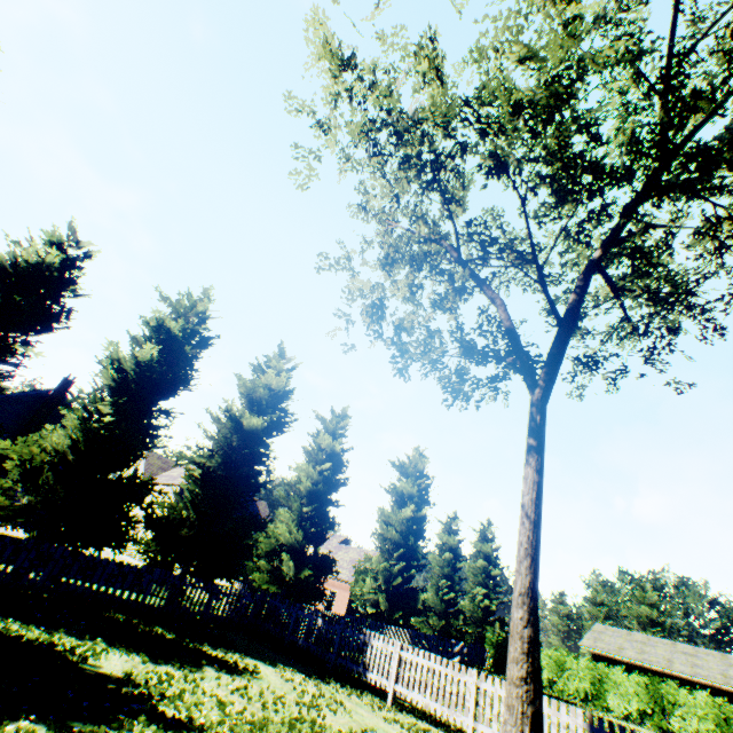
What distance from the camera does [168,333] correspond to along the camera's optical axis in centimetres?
1535

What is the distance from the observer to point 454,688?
977 cm

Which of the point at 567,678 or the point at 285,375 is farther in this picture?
the point at 567,678

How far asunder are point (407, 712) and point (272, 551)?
1151cm

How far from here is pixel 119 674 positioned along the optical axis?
257 inches

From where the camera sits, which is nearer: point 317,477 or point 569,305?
point 569,305

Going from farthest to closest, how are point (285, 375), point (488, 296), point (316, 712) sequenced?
point (285, 375) > point (488, 296) > point (316, 712)

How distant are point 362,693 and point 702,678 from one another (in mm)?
28654

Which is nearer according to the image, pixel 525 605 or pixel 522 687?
pixel 522 687

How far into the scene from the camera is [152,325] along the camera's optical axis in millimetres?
15461

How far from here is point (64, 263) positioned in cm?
1331

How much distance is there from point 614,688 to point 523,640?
2768 cm

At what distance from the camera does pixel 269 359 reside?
19.7m

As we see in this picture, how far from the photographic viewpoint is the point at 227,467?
16703 mm

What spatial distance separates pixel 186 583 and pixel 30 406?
31516mm

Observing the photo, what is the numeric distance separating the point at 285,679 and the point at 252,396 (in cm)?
1150

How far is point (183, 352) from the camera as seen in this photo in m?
15.3

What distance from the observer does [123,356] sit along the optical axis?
1484 centimetres

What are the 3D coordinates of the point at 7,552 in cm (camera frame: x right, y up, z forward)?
(-956, -496, 976)

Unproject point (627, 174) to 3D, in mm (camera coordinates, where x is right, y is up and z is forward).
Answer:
(7298, 5373, 10266)

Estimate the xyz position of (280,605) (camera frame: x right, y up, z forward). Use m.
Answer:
(-3.51, -9.70, 14.89)

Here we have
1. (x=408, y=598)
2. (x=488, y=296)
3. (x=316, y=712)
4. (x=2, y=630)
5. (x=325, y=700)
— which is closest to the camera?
(x=2, y=630)

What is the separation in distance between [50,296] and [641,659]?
138 ft
